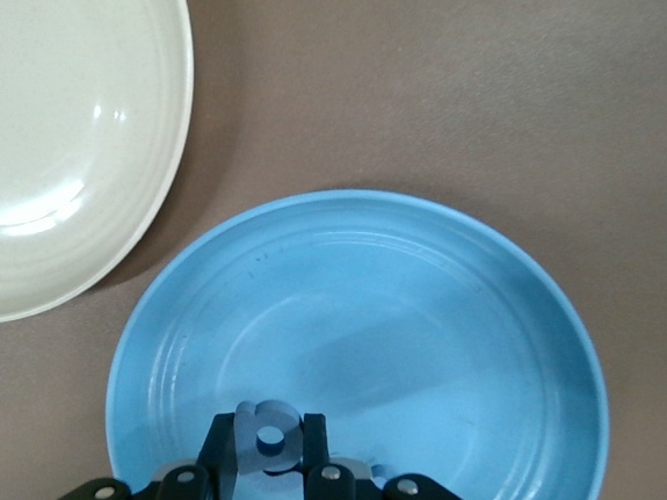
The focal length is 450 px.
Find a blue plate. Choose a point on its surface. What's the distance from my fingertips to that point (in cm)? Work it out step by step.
Where the fingertips would meet: pixel (268, 439), depth ≈ 16.4 cm
Blue plate: pixel (377, 311), depth ≈ 19.2 cm
Forward = object depth - fingertip depth = 19.2 - 16.4 = 2.8 cm
Right of the fingertips ≈ 4.5 cm
Down from the fingertips ≈ -4.4 cm
Total distance = sqrt(forward^2 + right^2 + down^2) = sqrt(2.8^2 + 4.5^2 + (-4.4)^2) = 6.9 cm
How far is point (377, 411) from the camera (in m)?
0.20
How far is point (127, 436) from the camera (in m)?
0.19
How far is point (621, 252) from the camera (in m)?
0.19
